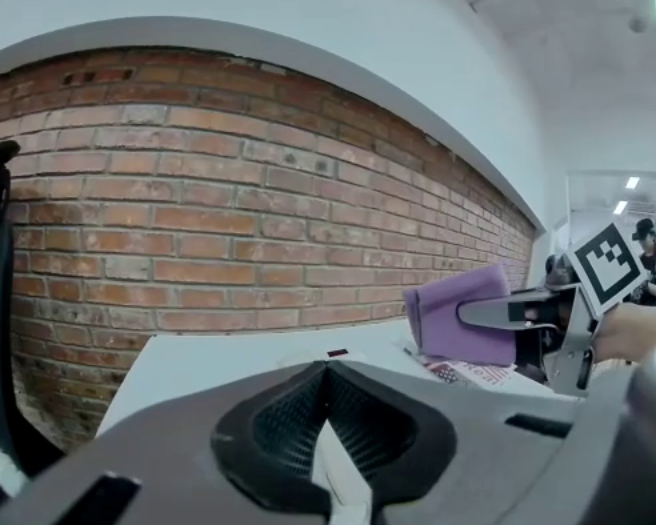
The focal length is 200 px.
Prompt: Let me know the depth of the point at (135,259). Tell me briefly.
Response: Depth: 34.0 centimetres.

Prompt: Let me know the depth of the cloth at (478,344). Tell me briefly.
Response: Depth: 19.4 centimetres.

Prompt: Let me know the depth of the point at (390,300). Tell me briefly.
Response: Depth: 68.5 centimetres.

Prompt: Let me know the depth of the point at (152,392). Tell me briefly.
Response: Depth: 22.2 centimetres.

Prompt: Let me know the depth of the point at (432,397). Tell me briefly.
Response: Depth: 6.2 centimetres.

Prompt: Let me know the depth of the point at (327,100). Tell me briefly.
Response: Depth: 48.0 centimetres.

